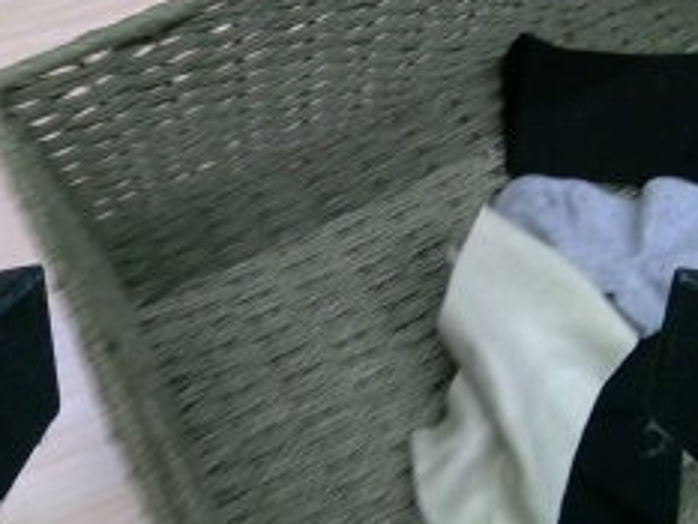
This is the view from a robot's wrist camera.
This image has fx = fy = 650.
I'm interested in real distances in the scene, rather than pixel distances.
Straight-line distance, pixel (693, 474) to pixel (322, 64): 22.7 cm.
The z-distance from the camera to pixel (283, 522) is 25.4 cm.
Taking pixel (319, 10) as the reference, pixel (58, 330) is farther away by 4.7 cm.
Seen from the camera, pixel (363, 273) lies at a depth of 29.5 cm.
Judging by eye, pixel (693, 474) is 27.2 cm from the camera.
